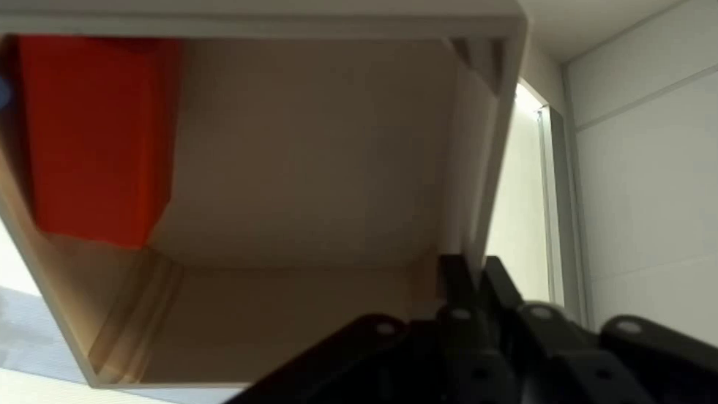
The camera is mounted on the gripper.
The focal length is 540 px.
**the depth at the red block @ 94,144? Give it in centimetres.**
15.0 centimetres

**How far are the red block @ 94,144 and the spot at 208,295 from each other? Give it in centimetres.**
9.6 centimetres

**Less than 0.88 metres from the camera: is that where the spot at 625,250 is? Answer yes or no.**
no

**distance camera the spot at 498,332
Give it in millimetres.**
134 millimetres

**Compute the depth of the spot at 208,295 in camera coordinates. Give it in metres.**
0.228 metres

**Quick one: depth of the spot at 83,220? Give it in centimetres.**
15.9 centimetres

